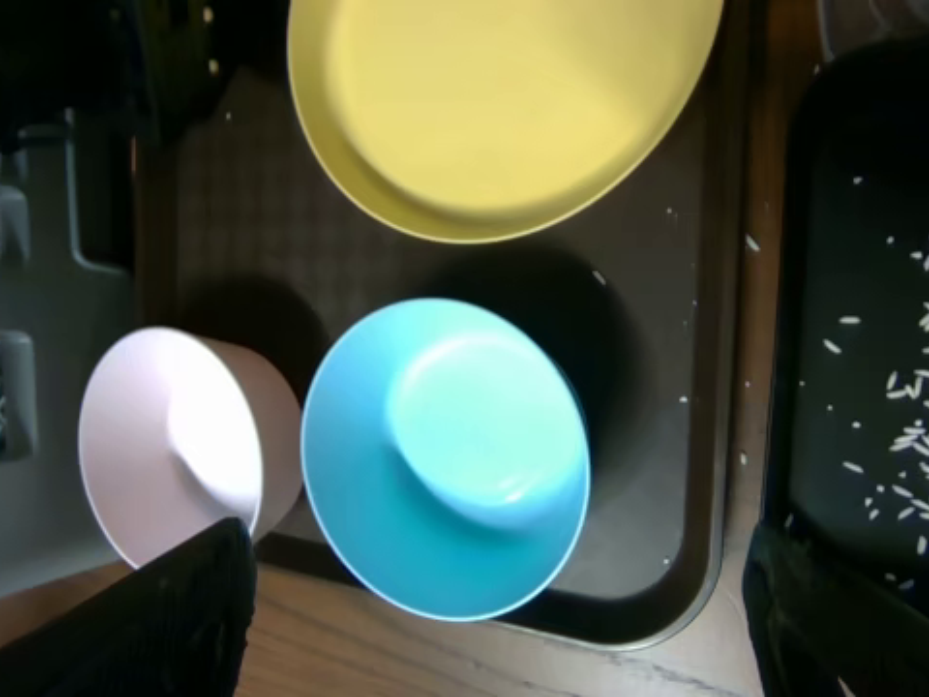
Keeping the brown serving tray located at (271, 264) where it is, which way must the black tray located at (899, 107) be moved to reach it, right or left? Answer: Left
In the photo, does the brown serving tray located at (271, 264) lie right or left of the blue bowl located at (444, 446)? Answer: Left
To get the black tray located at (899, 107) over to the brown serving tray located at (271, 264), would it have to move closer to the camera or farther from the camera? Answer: Farther
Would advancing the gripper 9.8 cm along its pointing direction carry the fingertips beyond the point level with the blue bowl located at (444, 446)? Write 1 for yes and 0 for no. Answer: 0
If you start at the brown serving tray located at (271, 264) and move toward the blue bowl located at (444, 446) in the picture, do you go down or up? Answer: Down
